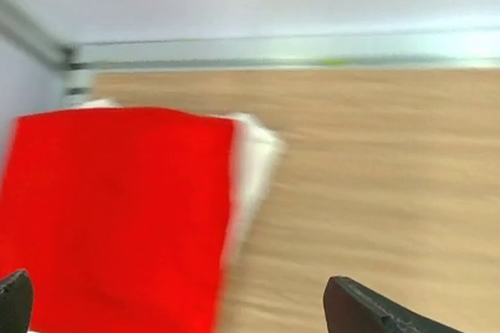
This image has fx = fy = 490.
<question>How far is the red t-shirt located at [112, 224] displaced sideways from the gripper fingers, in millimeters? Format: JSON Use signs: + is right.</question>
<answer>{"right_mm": -66}</answer>
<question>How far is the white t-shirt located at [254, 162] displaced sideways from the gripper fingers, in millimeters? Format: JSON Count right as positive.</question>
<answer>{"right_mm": 57}</answer>
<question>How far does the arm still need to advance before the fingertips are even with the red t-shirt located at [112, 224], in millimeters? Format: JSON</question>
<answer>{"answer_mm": 191}</answer>
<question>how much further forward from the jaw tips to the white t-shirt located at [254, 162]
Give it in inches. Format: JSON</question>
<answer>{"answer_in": 9.0}</answer>
